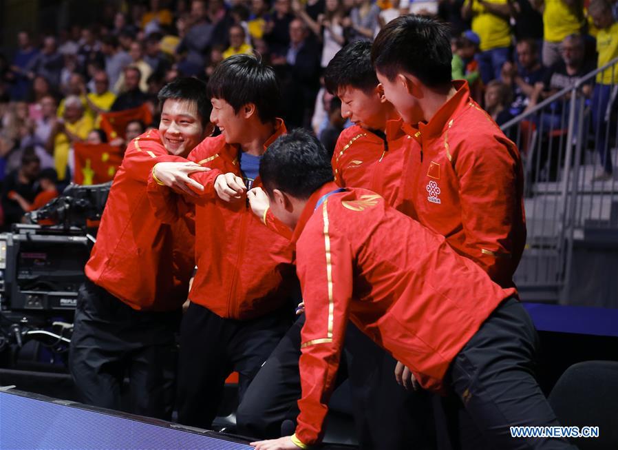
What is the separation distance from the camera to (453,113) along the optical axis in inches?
112

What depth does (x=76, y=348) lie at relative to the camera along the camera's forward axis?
3.75 m

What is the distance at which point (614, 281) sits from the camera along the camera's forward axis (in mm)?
6405

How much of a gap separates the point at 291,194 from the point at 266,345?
2.84ft

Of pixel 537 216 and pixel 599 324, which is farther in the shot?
pixel 537 216

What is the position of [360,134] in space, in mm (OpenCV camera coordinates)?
(215, -378, 3410)

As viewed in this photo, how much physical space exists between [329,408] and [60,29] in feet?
42.3

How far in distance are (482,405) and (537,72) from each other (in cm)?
581

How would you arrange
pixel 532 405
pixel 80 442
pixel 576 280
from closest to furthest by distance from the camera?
pixel 532 405 < pixel 80 442 < pixel 576 280

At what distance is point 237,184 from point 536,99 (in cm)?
489

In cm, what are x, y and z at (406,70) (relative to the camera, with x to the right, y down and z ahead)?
(34, -54, 283)

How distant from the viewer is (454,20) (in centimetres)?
848

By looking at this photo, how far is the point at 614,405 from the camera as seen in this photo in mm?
2761

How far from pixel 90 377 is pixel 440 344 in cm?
188

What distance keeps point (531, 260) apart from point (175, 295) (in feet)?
12.5

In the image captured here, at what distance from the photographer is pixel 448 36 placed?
9.62ft

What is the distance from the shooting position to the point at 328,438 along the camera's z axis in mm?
3922

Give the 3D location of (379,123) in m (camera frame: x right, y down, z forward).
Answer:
(0.29, -0.42, 3.34)

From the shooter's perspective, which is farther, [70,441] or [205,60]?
[205,60]

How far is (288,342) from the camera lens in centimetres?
303

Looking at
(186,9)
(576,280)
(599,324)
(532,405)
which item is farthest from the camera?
(186,9)

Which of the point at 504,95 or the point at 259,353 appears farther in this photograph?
the point at 504,95

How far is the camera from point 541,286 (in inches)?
256
